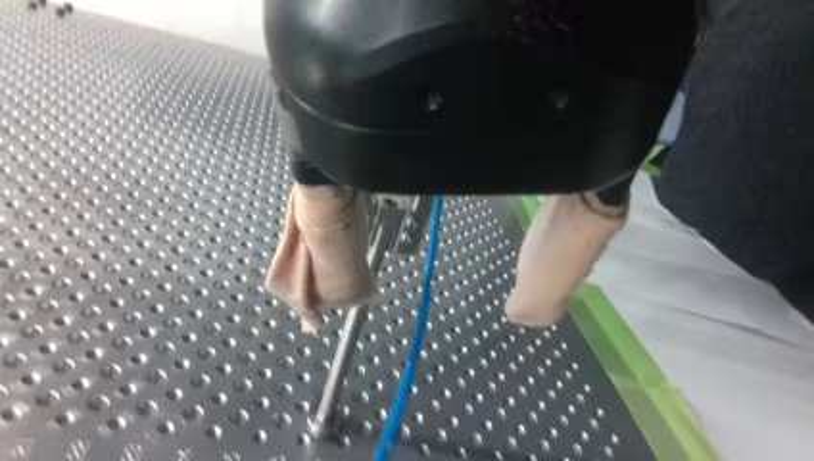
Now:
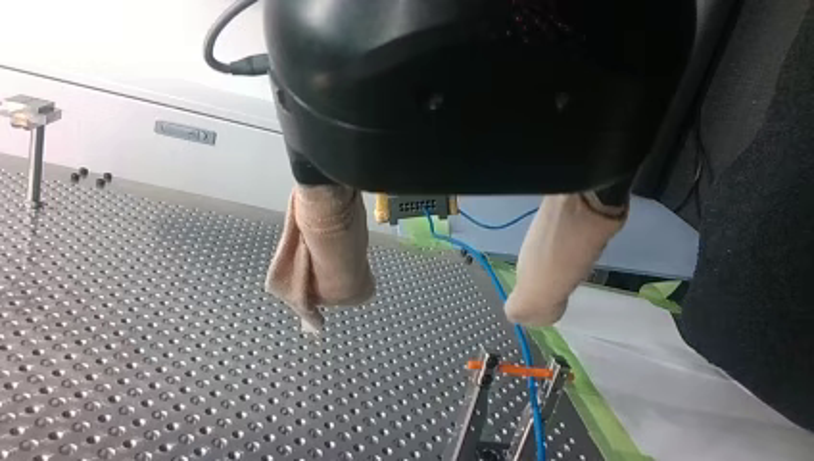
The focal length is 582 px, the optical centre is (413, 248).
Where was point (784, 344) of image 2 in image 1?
[755, 203]
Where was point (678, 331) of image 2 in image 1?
[655, 194]
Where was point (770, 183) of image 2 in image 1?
[764, 36]
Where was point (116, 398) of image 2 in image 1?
[63, 196]
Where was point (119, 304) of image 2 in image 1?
[73, 119]
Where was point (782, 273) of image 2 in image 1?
[763, 131]
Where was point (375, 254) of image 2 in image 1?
hidden
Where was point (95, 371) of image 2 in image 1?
[43, 172]
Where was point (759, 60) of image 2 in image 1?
out of view
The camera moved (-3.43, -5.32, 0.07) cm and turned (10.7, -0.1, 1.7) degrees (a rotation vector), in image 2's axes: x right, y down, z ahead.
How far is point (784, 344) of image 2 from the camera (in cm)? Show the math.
Match in image 1: (755, 203)
Lens distortion: small
Without the rotation = (755, 203) rotated by (-10.7, 0.1, -1.7) degrees = (757, 302)
Parallax in y = 302 - 344 = -42 px
Pixels from centre = 302 - 248 = 54 px
Depth = (focal length · move down - pixels from centre · move ahead) / parallax = (582 · (-5.32) - 54 · 0.07) / (-42) = (-3096.24 - 3.78) / (-42) = -3100.02 / (-42) = 73.8 cm
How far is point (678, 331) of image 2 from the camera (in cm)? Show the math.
Match in image 1: (655, 194)
Lens distortion: small
Without the rotation = (655, 194) rotated by (-10.7, 0.1, -1.7) degrees = (656, 296)
Parallax in y = 296 - 331 = -35 px
Pixels from centre = 296 - 248 = 48 px
Depth = (focal length · move down - pixels from centre · move ahead) / parallax = (582 · (-5.32) - 48 · 0.07) / (-35) = (-3096.24 - 3.36) / (-35) = -3099.6 / (-35) = 88.6 cm
